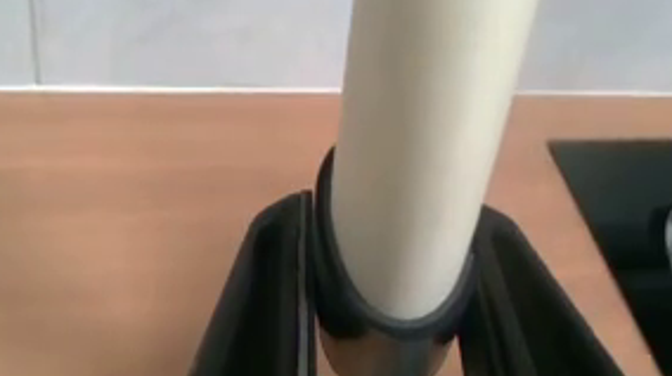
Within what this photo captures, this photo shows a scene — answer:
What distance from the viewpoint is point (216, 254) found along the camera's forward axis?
2.052 ft

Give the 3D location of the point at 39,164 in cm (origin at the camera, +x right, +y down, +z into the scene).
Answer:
(-24.8, -2.0, 64.0)

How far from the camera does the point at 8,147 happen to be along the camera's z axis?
0.643m

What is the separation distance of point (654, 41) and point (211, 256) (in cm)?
49.3

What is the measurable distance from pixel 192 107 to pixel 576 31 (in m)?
0.371

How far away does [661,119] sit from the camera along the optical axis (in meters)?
0.810

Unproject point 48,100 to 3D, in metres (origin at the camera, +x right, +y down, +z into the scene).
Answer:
(-0.252, -0.077, 0.678)

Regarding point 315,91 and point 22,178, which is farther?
point 315,91

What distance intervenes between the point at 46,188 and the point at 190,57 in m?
0.185

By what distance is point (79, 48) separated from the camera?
0.685 metres

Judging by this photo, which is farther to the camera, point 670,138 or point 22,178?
point 670,138

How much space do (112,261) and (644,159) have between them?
0.512m

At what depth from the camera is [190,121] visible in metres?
0.702

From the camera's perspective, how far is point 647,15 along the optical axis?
2.486 feet

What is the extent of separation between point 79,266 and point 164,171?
0.382 feet

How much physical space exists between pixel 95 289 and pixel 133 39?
23.4 centimetres

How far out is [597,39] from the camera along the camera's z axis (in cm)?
76.6

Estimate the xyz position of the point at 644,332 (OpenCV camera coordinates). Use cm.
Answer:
(25.9, 12.1, 63.0)

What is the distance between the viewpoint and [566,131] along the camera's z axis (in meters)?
0.769

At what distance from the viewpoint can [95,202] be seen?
637 millimetres
